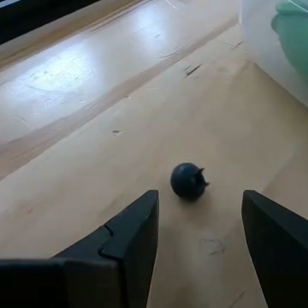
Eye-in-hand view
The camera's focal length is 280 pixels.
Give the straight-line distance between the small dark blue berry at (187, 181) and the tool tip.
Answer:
1.5 centimetres
